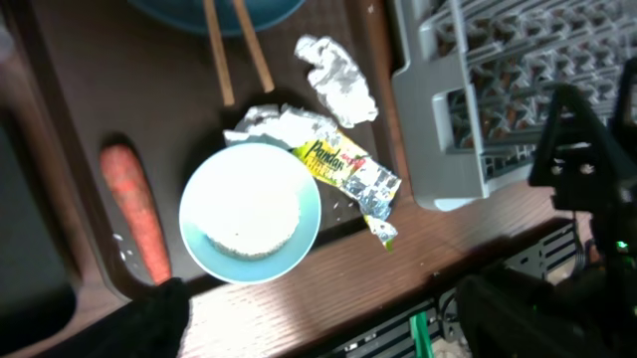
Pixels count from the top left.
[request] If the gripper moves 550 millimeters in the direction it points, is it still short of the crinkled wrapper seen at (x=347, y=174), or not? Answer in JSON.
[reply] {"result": false}
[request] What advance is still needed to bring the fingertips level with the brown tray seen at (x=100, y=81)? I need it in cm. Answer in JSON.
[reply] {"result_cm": 20.0}
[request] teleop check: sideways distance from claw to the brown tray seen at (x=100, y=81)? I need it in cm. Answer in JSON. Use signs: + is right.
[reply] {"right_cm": -18.1}
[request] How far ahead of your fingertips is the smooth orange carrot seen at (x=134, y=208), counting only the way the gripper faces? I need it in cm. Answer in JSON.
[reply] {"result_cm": 14.9}
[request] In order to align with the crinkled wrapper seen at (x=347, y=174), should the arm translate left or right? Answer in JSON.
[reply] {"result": "right"}
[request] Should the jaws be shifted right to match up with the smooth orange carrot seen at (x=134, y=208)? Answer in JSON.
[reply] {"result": false}
